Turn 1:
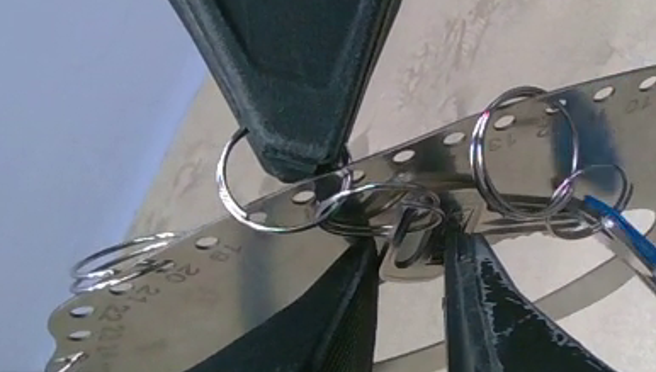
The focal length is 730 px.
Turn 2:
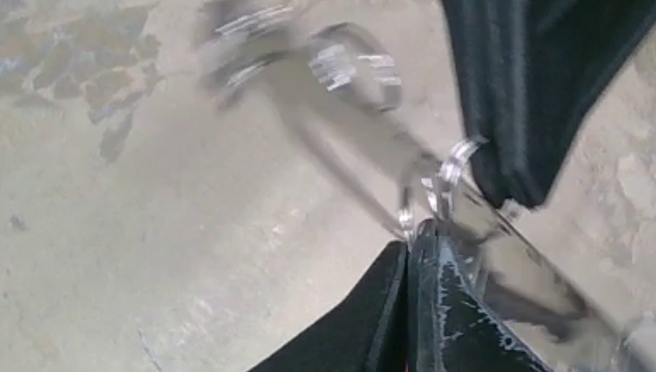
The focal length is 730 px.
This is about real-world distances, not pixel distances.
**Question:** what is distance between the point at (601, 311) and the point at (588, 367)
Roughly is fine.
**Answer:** 0.03 meters

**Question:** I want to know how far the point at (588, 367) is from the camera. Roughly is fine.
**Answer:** 0.36 meters

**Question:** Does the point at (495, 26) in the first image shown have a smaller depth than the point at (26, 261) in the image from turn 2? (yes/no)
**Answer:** no

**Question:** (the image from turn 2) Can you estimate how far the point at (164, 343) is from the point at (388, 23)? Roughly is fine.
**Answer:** 0.24 meters

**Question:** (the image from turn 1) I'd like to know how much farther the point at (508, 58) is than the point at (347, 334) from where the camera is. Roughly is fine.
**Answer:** 0.35 meters

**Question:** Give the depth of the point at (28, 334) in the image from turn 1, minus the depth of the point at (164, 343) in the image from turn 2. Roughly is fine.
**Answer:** 0.33 meters

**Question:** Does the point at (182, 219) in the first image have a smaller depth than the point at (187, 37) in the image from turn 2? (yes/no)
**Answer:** no

